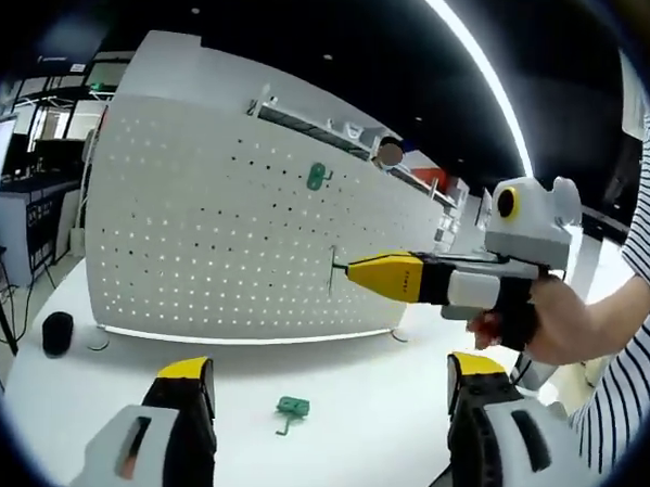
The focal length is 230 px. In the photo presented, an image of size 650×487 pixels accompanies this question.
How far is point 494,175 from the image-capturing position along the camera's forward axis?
351.8 centimetres

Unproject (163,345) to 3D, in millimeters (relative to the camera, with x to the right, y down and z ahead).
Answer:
(-272, 167, 286)

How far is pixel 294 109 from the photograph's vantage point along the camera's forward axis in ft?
8.475

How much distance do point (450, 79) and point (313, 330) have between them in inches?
114.28

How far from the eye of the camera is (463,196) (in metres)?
4.317

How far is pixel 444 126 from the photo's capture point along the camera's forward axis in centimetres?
281.6

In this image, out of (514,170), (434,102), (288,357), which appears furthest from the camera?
(514,170)

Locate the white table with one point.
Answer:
(110, 386)

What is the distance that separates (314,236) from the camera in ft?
1.253

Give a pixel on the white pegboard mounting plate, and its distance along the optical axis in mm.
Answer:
[229,245], 317 mm

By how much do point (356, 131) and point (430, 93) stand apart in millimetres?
1136

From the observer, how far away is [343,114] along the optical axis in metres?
2.923

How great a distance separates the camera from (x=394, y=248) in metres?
0.486

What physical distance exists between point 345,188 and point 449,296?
0.957 feet

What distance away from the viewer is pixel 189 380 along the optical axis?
0.073 metres

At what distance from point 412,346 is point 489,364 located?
1.739 feet

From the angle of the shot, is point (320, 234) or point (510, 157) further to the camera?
point (510, 157)

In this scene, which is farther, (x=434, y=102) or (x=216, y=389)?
(x=434, y=102)

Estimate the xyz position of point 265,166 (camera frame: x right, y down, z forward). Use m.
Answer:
(-0.085, -0.110, 0.307)
